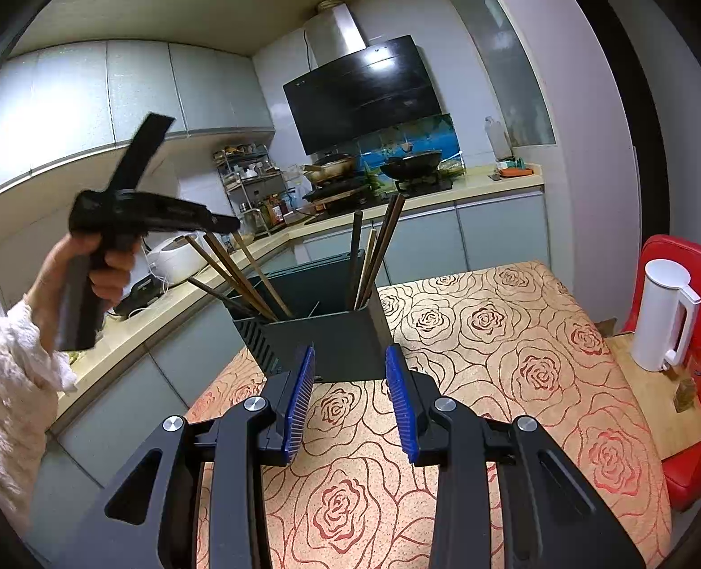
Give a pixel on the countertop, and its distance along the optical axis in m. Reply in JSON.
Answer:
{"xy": [183, 301], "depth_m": 0.773}

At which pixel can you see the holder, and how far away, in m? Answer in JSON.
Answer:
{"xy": [335, 346], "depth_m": 0.349}

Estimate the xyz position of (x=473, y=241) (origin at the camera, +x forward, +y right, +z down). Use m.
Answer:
(1.045, 0.502, -0.177)

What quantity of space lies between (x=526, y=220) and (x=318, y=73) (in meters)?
1.376

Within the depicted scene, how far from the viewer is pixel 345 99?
1310mm

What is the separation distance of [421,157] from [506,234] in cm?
50.7

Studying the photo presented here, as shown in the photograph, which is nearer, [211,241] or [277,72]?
[211,241]

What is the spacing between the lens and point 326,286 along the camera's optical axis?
14.35 inches

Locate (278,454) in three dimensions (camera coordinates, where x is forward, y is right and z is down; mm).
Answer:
(64, -20, 47)

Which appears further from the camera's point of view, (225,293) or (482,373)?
(225,293)

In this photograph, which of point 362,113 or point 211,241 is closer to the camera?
point 211,241

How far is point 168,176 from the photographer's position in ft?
3.810

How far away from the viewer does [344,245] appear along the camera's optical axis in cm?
126.0

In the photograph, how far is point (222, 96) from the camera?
120.6 centimetres

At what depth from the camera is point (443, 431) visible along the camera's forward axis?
0.071 metres

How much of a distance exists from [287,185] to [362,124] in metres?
0.706

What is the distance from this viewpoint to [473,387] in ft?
0.946

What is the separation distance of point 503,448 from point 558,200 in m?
0.995

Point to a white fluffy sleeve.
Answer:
(21, 395)

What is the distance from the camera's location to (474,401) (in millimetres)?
269
